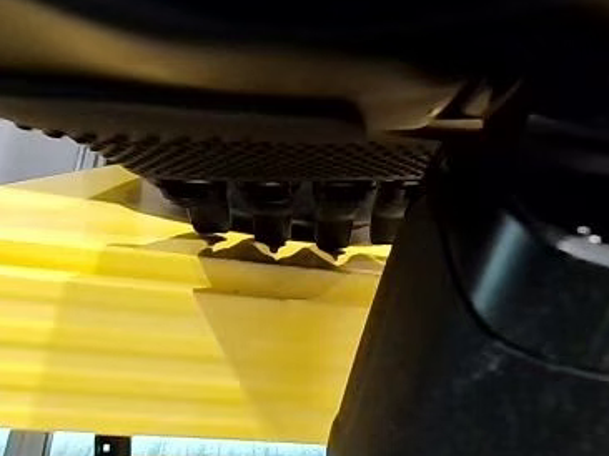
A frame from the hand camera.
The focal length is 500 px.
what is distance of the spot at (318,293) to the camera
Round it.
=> 5 in
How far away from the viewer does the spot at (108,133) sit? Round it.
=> 3 in
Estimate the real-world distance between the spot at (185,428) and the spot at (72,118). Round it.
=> 4 in
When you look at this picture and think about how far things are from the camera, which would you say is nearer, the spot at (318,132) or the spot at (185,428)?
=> the spot at (318,132)
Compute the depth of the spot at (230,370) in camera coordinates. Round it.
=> 5 in
